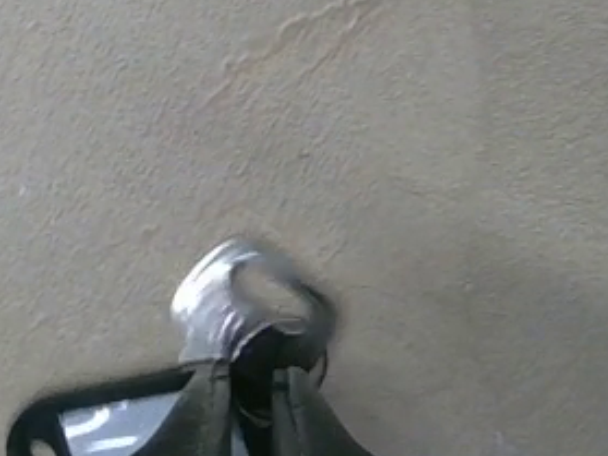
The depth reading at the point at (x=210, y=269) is one hundred fifty-three millimetres.
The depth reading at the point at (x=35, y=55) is one hundred forty-five millimetres.
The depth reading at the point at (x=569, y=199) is one hundred forty-nine millimetres.
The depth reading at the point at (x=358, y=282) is one hundred fifty-three millimetres.
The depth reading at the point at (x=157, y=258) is one hundred fifty-three millimetres.
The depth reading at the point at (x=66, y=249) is one hundred fifty-three millimetres.
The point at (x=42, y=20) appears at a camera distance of one hundred forty-four millimetres.
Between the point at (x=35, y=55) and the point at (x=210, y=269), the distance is forty-four millimetres.
